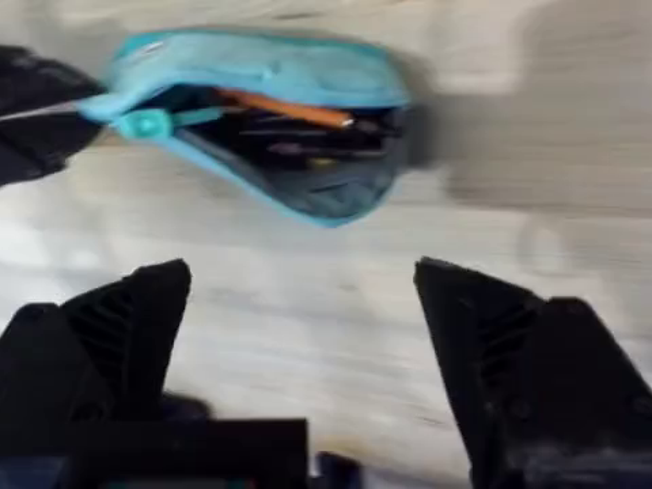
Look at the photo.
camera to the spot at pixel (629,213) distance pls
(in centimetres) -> Approximately 31.7 cm
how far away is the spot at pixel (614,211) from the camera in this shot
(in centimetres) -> Approximately 31.9 cm
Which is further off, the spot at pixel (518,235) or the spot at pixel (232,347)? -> The spot at pixel (232,347)
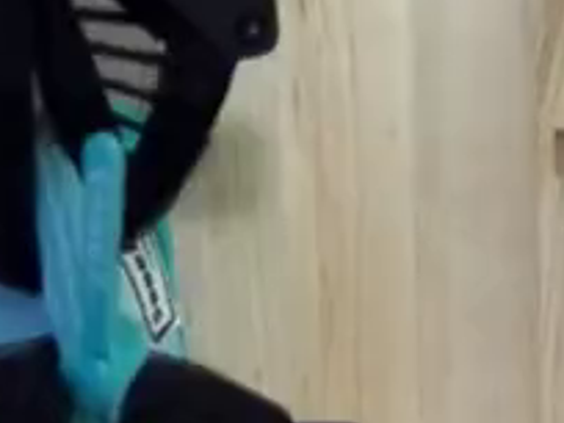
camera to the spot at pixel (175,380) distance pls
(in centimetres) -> Approximately 18.9 cm
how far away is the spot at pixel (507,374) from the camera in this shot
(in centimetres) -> Approximately 37.0 cm
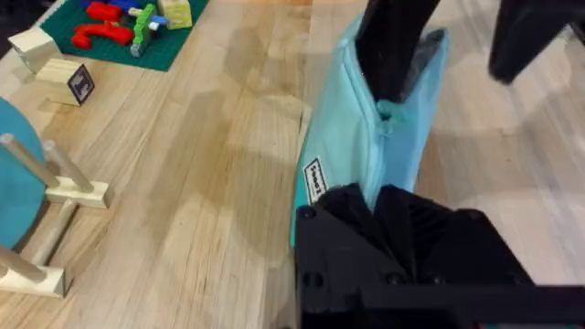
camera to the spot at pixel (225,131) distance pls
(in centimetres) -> Approximately 31.6 cm
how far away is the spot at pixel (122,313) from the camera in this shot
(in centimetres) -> Approximately 22.1 cm
